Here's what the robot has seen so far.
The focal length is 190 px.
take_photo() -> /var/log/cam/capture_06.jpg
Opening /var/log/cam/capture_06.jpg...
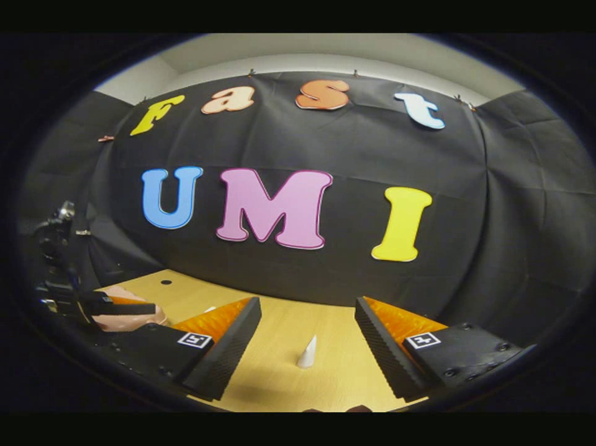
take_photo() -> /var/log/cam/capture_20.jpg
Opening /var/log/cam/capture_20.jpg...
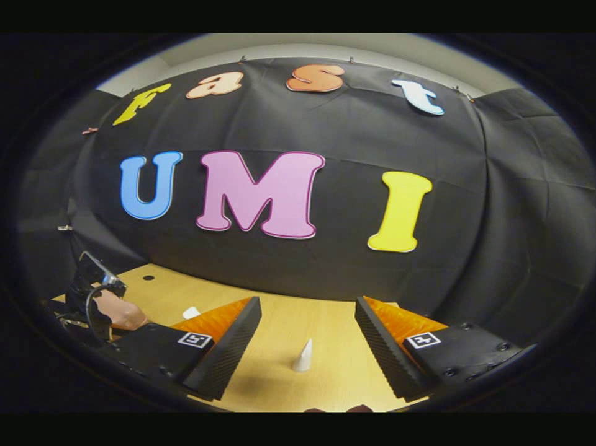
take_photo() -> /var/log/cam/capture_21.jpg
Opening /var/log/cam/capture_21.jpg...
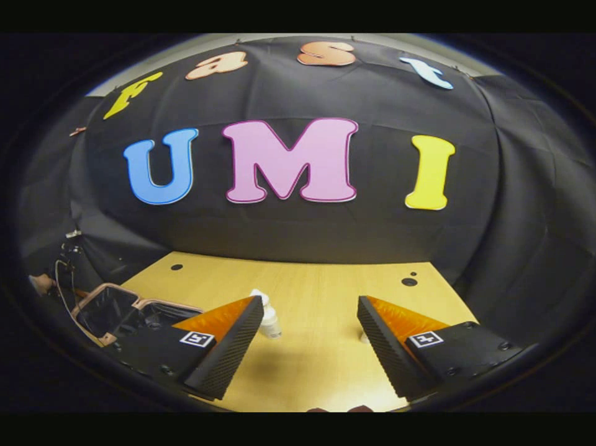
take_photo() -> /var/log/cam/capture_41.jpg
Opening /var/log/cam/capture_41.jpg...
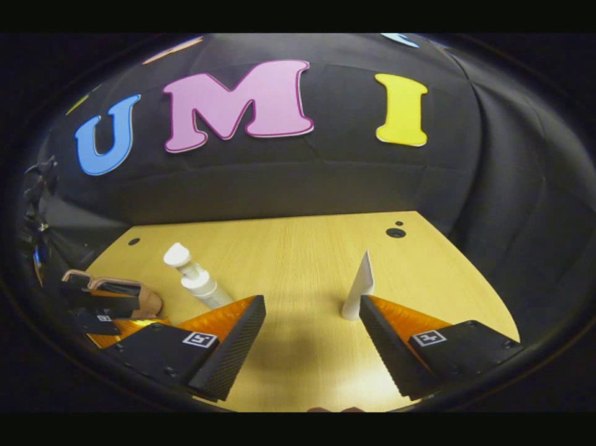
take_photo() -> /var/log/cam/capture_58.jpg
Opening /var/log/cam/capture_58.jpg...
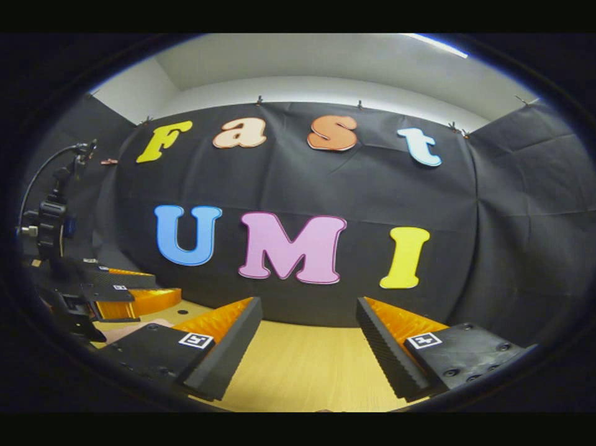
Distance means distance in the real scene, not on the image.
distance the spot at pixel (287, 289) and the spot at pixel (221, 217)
0.394 metres
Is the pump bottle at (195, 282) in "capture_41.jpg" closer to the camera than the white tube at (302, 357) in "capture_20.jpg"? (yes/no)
yes
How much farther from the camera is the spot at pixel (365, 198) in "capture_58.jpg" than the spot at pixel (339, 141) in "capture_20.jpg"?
0.154 metres
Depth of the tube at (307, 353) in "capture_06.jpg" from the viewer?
0.307 metres
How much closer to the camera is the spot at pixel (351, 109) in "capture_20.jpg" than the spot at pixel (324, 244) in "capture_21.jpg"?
0.174 metres
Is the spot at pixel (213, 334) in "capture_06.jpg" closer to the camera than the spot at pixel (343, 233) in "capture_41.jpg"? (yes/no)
yes
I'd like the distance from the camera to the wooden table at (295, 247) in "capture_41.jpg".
0.439 metres
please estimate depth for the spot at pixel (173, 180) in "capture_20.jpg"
0.521 metres
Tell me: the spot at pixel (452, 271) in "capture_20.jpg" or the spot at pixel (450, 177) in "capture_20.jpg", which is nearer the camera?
the spot at pixel (450, 177) in "capture_20.jpg"
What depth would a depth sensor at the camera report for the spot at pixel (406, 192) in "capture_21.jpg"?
0.503 metres
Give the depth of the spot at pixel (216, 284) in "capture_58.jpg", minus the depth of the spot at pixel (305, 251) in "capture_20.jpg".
0.115 metres
